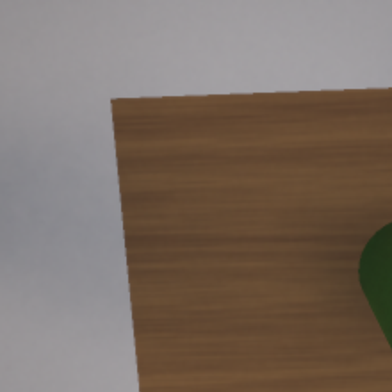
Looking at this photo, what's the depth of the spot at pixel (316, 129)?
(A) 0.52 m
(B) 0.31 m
B
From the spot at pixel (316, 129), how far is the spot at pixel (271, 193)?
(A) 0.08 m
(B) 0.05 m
B
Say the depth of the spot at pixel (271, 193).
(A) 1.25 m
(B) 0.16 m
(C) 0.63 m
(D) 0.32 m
D
